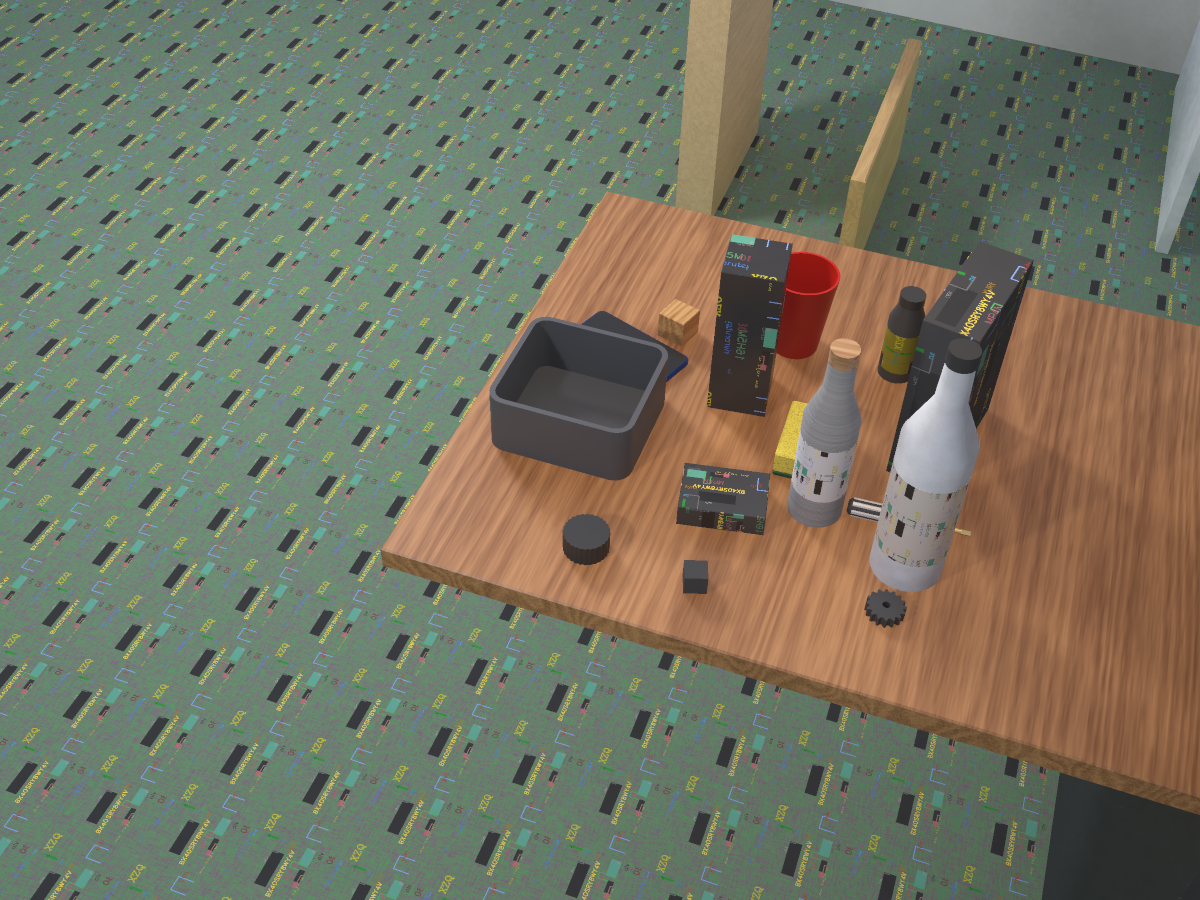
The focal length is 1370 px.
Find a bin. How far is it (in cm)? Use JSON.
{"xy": [580, 390], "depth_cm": 162.9}
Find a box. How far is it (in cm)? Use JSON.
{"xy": [723, 499], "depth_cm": 147.5}
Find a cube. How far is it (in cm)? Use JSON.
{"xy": [678, 322], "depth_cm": 167.1}
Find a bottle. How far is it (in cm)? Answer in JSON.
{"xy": [902, 335], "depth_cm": 160.3}
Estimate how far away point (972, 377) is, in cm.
125.1
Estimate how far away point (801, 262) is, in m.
1.660
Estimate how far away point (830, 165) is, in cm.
362.5
